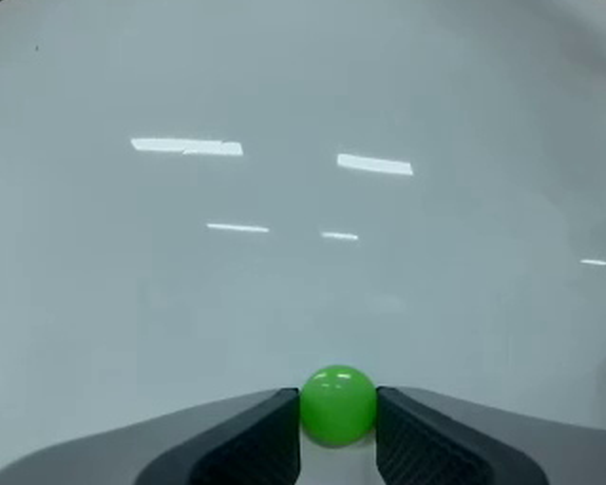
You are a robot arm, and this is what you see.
does the camera sit more than 2.6 in from the whiteboard at 314,143
True or false? -> True.
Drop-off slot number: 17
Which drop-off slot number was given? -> The drop-off slot number is 17.
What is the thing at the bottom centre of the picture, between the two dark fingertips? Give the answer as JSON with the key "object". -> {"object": "shiny round green object"}
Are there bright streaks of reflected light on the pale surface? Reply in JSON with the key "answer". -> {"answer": "yes"}
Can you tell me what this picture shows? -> A gripper with two dark fingers holds a shiny, round green object in front of a glossy, pale surface with streaks of reflected light.
